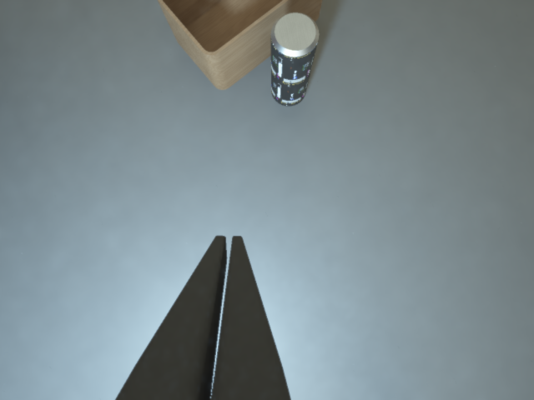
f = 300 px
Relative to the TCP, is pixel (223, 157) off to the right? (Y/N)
N

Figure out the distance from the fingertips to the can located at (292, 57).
Estimated at 0.284 m.

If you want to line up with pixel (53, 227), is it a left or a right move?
That's left.

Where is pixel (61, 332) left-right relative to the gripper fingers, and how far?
Around 0.272 m left.

